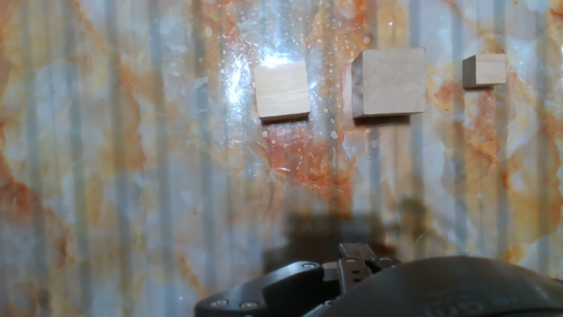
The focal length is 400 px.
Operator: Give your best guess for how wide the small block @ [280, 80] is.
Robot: approximately 4.8 cm
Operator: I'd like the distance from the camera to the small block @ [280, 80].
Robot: approximately 37.3 cm
